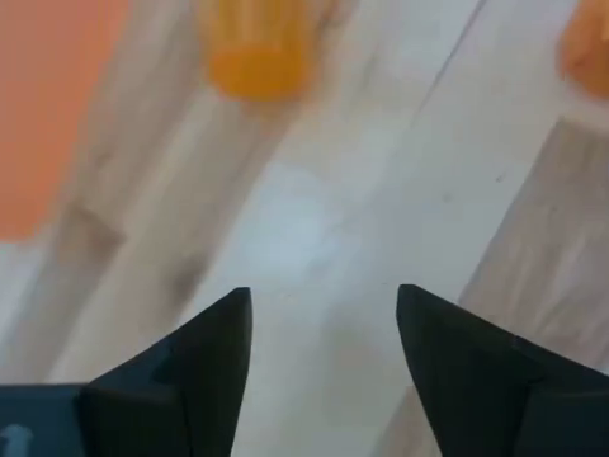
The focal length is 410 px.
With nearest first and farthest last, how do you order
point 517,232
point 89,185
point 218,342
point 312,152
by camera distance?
point 218,342 → point 517,232 → point 312,152 → point 89,185

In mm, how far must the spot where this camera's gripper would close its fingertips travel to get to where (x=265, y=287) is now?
58

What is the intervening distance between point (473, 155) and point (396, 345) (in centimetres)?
7.4

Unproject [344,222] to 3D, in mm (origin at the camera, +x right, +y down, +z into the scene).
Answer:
(15, -2, 160)

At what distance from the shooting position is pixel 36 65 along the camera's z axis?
21.8 cm

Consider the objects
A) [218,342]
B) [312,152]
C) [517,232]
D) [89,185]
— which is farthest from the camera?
[89,185]

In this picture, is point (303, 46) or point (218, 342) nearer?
point (218, 342)

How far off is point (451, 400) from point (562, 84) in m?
0.126

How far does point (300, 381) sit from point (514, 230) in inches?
3.70

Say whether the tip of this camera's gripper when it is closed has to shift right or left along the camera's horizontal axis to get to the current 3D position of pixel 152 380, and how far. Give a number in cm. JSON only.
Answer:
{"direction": "left", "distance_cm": 2.7}

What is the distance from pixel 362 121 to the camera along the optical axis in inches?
6.52

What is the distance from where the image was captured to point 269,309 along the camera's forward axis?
6.38 inches

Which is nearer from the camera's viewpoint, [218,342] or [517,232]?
[218,342]

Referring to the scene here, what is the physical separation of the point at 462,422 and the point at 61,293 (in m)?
0.185

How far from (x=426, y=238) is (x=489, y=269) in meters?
0.023

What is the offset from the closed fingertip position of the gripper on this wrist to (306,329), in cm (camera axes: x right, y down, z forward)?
(-0.4, 1.8, 4.7)

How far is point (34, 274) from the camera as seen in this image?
0.195 m

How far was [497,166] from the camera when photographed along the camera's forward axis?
0.150 meters

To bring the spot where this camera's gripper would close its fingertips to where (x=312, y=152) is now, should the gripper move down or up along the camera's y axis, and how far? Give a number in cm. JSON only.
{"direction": "up", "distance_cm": 5.1}

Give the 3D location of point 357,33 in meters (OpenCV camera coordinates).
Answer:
(0.022, -0.081, 0.173)

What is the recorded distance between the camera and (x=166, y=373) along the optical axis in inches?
2.38

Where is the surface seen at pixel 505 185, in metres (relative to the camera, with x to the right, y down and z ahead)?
(0.071, -0.015, 0.148)

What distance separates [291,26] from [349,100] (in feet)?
0.119

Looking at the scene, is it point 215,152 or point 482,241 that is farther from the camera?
point 215,152

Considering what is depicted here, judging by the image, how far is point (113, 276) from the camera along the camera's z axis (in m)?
0.183

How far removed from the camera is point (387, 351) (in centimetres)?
14.9

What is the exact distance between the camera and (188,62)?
0.192 meters
